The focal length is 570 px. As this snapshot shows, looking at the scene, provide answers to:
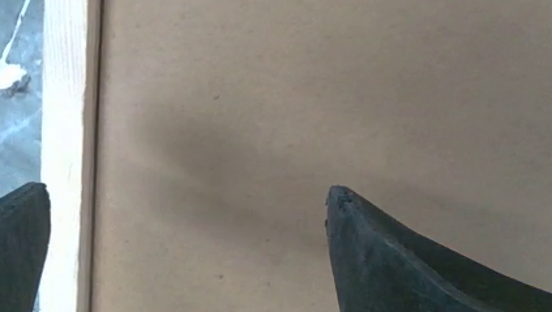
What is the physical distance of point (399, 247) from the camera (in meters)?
0.10

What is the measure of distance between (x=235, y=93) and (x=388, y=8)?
0.05m

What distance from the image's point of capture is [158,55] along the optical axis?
0.18 meters

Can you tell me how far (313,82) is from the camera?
0.583 feet

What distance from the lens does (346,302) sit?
0.424ft

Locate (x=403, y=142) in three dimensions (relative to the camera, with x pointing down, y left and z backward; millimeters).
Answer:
(-4, -39, -182)

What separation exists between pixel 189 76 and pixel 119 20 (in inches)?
1.14

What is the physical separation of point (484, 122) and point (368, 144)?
0.04m

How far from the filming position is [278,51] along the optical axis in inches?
6.90

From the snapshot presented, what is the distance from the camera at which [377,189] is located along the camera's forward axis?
0.614 ft

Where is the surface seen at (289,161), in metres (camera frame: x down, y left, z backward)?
(0.001, -0.004, -0.186)

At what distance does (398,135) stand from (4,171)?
0.468ft

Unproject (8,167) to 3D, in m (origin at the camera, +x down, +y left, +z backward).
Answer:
(0.005, 0.101, -0.204)

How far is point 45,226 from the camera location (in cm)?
13.8

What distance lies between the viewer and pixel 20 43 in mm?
189

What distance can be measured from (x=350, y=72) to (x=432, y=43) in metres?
0.03

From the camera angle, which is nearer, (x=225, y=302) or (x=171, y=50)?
(x=171, y=50)

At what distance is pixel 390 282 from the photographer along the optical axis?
0.10 meters

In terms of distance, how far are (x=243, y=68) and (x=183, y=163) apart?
1.50 inches

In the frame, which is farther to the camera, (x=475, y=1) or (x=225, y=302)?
(x=225, y=302)

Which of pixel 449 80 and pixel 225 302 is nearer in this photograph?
pixel 449 80
